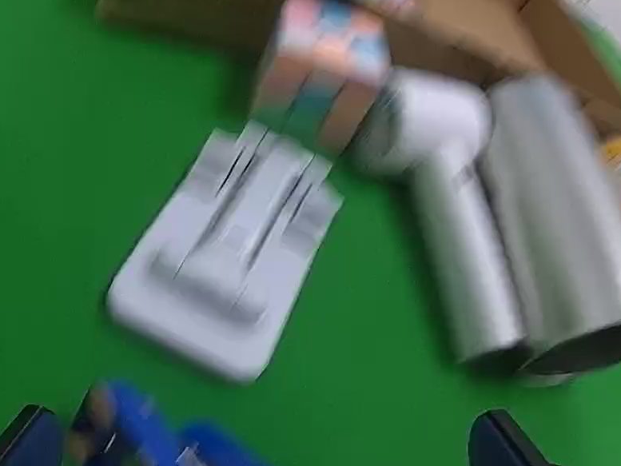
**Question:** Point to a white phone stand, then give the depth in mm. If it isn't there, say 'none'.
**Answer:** (230,253), 191 millimetres

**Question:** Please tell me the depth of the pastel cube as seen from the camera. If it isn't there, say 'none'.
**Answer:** 227 millimetres

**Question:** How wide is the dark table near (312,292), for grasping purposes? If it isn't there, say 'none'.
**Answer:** none

